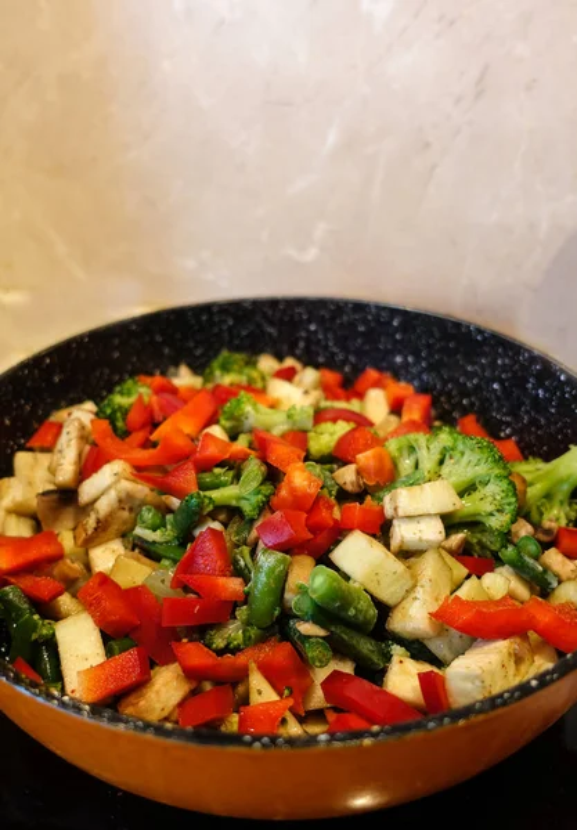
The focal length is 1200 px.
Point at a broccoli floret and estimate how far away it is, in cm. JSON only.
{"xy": [262, 417], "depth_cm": 57.0}
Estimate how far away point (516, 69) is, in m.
0.599
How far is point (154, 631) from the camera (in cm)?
48.2
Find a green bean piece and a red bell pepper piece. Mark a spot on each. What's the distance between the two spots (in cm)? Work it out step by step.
Green bean piece: at (267, 587), depth ≈ 47.1 cm
Red bell pepper piece: at (219, 666), depth ≈ 46.2 cm
Offset in the image plane ≈ 3.4 cm
Depth offset = 47.1 - 46.2 = 0.9 cm
Straight-line distance = √(offset in the image plane² + depth offset²) = √(3.4² + 0.9²) = 3.5 cm
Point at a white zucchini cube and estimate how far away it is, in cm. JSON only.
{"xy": [372, 567], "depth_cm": 47.5}
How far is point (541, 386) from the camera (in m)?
0.588
